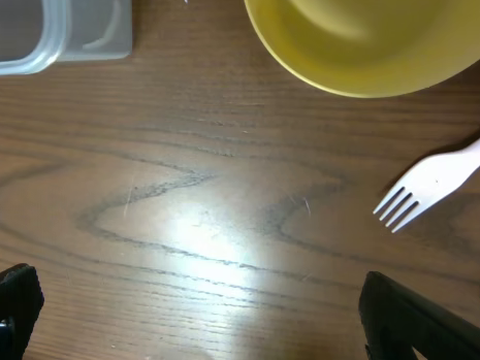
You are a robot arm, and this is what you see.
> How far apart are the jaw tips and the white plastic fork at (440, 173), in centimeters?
17.3cm
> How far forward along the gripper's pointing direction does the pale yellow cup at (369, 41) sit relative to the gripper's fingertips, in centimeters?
12.6cm
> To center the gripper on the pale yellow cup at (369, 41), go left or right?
Right
